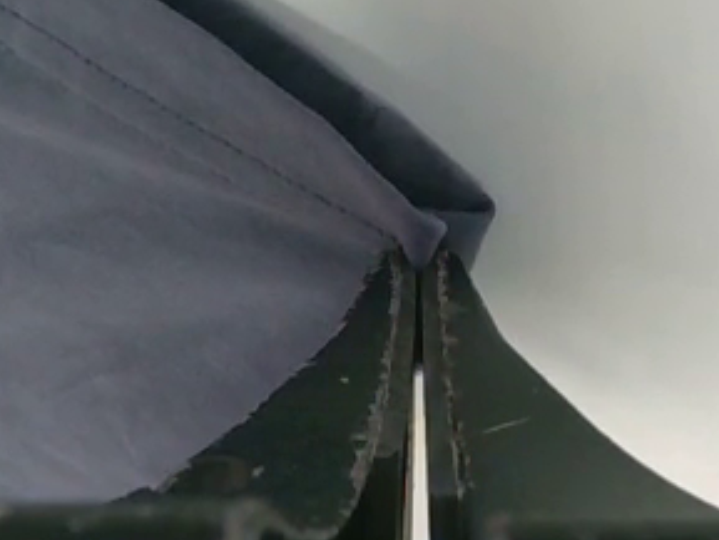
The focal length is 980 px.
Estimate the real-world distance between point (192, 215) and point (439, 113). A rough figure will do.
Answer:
Between point (192, 215) and point (439, 113), the distance is 6 cm.
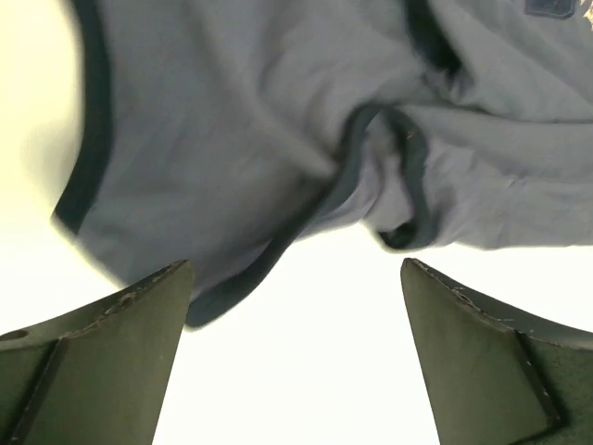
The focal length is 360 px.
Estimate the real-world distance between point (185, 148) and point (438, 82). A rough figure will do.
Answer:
Between point (185, 148) and point (438, 82), the distance is 17 cm.
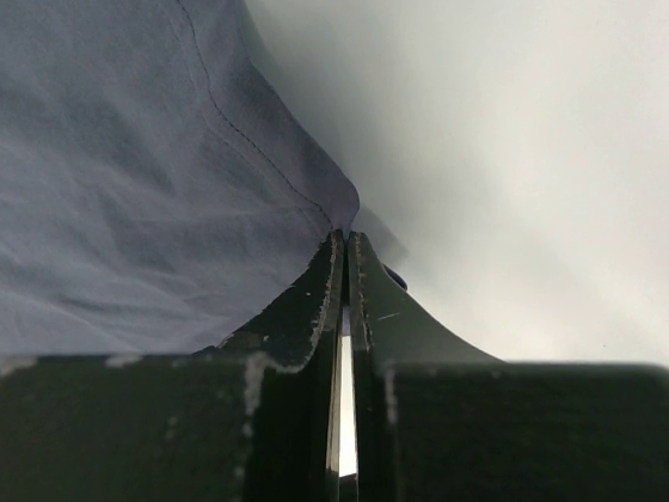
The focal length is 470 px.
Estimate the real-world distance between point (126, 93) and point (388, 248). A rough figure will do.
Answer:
Between point (126, 93) and point (388, 248), the distance is 9 cm.
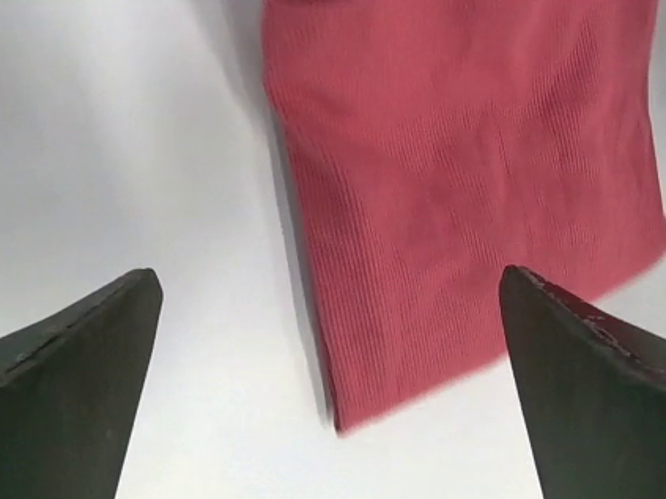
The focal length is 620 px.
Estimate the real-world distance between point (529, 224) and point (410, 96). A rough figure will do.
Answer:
Between point (529, 224) and point (410, 96), the distance is 8 cm.
